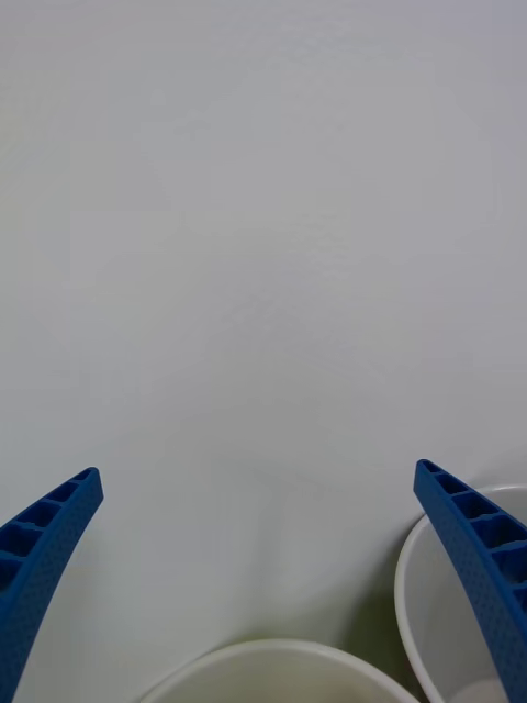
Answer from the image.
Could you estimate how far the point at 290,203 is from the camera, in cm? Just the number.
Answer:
21.7
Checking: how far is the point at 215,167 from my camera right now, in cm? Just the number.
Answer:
20.0
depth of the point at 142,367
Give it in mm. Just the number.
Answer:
197
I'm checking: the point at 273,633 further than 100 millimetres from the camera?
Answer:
yep
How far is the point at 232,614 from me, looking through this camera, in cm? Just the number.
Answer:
25.6
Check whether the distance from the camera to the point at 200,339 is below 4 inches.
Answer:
nope
